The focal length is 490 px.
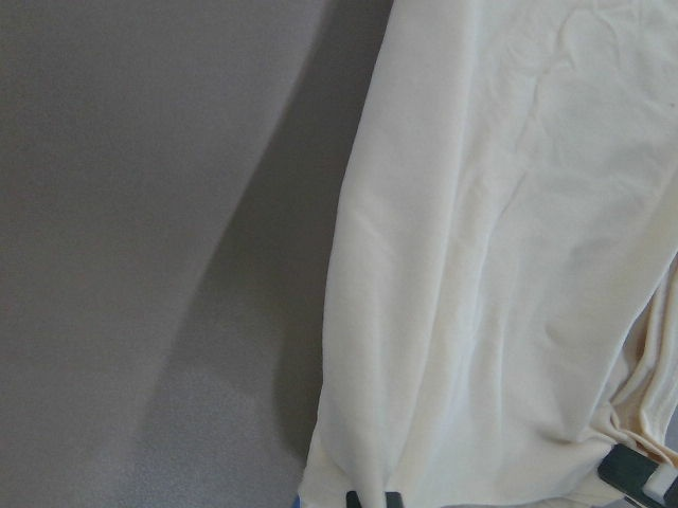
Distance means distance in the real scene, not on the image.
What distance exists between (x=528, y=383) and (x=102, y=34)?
0.243m

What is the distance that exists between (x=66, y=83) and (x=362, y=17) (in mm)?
110

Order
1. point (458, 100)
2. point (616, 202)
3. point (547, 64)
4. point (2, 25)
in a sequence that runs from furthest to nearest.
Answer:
point (616, 202)
point (547, 64)
point (458, 100)
point (2, 25)

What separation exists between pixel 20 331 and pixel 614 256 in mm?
271

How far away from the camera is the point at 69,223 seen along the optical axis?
0.161 m

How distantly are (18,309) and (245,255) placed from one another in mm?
76

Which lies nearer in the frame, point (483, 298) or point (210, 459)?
point (210, 459)

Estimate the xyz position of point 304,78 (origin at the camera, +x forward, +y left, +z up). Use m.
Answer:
(0.187, 0.013, 0.068)

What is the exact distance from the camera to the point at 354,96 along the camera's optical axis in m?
0.197

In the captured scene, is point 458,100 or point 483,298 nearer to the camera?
point 458,100

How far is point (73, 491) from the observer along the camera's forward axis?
0.173 metres

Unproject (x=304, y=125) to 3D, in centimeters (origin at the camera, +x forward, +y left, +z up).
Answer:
(19.0, 1.3, 5.1)

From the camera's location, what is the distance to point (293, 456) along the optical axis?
0.680 ft

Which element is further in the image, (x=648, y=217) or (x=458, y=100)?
(x=648, y=217)

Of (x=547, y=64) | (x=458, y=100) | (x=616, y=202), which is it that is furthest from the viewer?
(x=616, y=202)

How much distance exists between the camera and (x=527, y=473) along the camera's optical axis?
0.262 meters

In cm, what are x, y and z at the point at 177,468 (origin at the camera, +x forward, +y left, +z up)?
(18.8, 6.2, -8.1)

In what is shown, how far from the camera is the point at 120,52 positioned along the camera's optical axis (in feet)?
0.528

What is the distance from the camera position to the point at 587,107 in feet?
0.793

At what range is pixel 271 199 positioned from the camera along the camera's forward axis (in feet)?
0.618

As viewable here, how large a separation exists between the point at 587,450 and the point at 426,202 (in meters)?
0.193

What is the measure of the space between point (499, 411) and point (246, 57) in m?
0.203

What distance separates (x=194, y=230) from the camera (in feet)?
0.583
